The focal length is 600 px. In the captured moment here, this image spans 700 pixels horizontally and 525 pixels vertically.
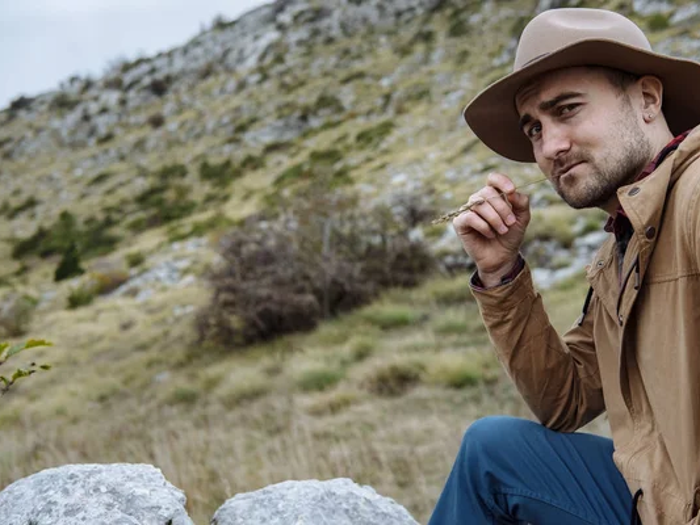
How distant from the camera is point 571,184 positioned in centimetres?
167

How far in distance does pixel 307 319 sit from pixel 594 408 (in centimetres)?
618

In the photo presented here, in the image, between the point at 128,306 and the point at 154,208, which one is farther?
the point at 154,208

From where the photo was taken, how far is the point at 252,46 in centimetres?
3794

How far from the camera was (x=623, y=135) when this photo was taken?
163 centimetres

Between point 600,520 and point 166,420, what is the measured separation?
446cm

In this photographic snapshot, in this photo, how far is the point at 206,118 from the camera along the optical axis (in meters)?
32.3

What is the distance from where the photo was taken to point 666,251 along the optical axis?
1.33 meters

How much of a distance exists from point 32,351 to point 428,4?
2926 centimetres

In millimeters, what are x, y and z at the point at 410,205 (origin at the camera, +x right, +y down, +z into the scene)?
(1107, -1046, 10935)

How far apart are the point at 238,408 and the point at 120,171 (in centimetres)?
2817

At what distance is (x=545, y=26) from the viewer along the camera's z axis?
172 cm

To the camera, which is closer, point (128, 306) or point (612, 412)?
point (612, 412)

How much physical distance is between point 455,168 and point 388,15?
22.3 meters

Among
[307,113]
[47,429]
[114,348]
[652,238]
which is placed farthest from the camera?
[307,113]

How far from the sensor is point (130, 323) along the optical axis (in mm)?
11370

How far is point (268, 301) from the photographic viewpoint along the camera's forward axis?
781 centimetres

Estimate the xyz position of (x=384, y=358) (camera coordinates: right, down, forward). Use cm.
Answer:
(33, 93, 574)

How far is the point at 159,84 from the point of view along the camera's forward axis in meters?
39.2

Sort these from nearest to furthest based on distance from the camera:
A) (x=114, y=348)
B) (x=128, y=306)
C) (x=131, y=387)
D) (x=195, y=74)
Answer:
(x=131, y=387)
(x=114, y=348)
(x=128, y=306)
(x=195, y=74)

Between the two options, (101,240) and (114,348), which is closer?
(114,348)

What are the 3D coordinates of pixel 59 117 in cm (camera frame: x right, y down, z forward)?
(-1916, -958, 3963)

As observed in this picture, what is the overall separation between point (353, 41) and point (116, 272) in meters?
22.1
